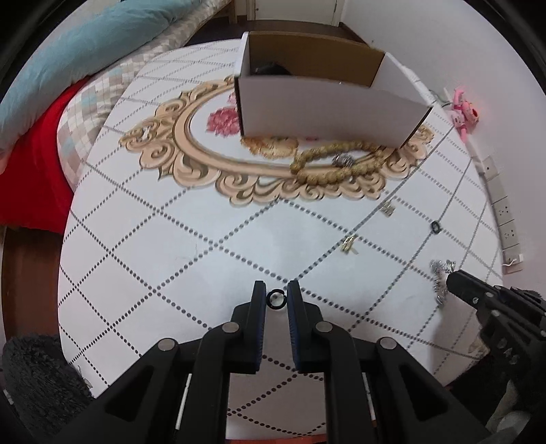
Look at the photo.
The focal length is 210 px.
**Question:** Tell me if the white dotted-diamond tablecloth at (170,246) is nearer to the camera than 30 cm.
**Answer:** yes

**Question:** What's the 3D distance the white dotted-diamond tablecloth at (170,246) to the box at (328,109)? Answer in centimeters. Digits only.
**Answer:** 17.2

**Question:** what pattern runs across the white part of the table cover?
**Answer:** Crossing dotted lines that form a grid of diamonds.

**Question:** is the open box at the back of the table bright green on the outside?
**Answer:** No, its outside is a whitish grey.

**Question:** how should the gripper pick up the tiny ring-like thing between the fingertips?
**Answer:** Close the fingers slowly and gently right at the tips, since it's tiny and easy to knock away.

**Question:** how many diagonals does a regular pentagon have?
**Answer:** A regular pentagon has five diagonals.

